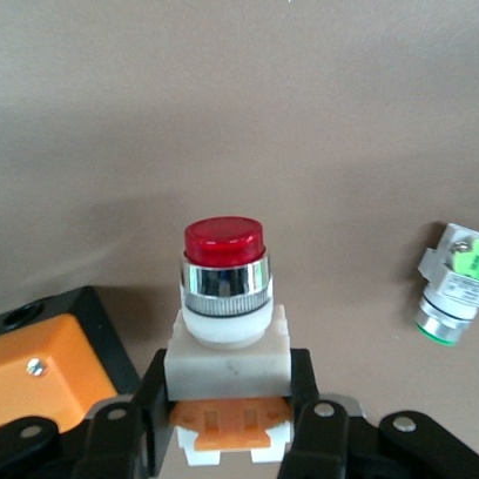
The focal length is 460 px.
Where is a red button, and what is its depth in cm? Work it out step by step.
Position in the image: (217, 241)
Edges: (186, 244), (262, 239)
Size in the image = √((262 − 186)² + (244 − 239)²) = 76 px
Physical size ≈ 2.2 cm
Distance = focal length × physical size / size in the image = 460 × 2.2 / 76 = 13.3 cm
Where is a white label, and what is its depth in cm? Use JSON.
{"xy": [471, 291], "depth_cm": 23.4}
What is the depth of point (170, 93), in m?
0.23
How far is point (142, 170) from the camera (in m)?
0.24
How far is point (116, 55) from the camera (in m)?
0.22
